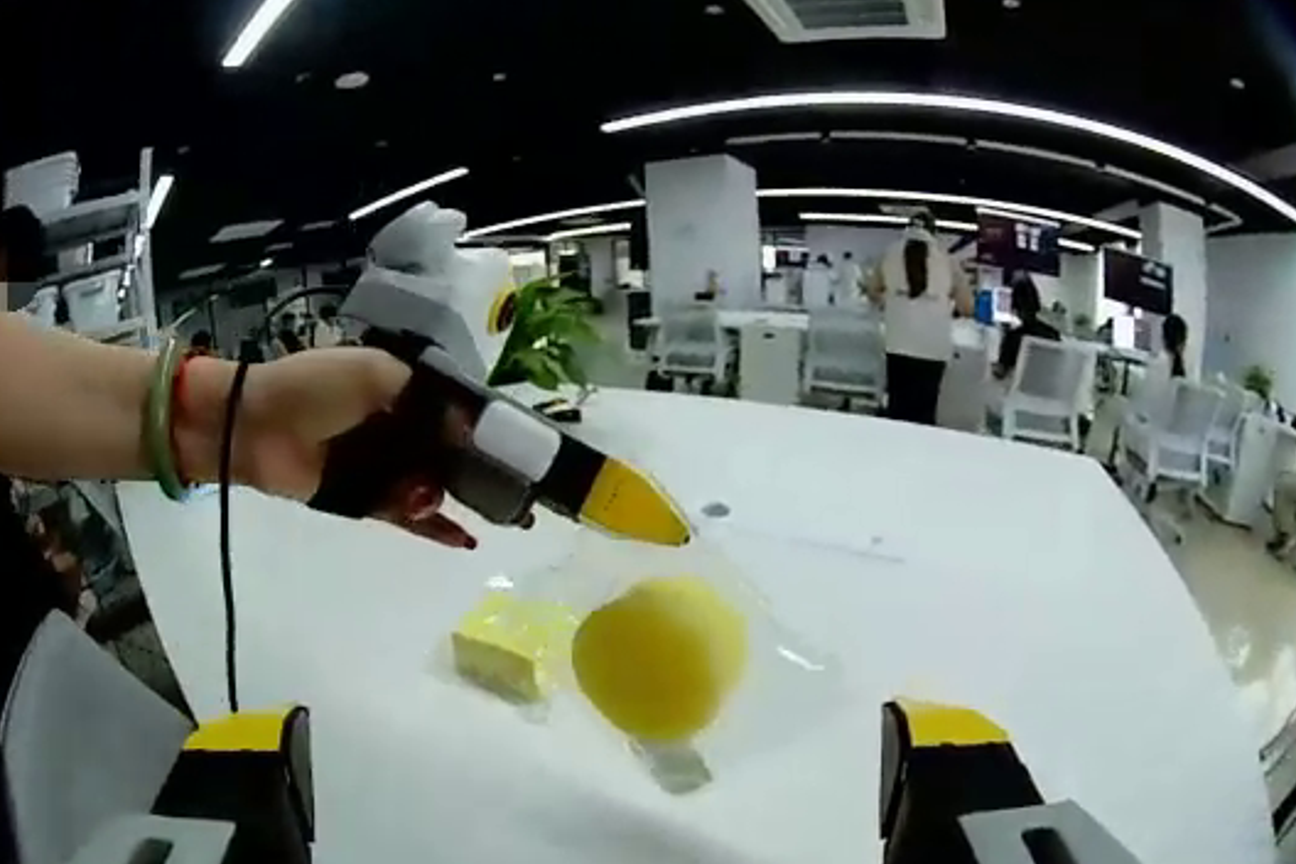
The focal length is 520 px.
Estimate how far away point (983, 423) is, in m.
2.32
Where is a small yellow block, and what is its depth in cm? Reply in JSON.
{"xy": [506, 641], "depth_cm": 38.1}
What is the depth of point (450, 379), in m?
0.20
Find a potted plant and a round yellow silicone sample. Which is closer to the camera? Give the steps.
Potted plant: at (543, 335), depth: about 86.5 cm
Round yellow silicone sample: at (659, 654), depth: about 20.6 cm
Depths: 20.6 < 86.5
Closer: round yellow silicone sample
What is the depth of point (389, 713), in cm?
36.1
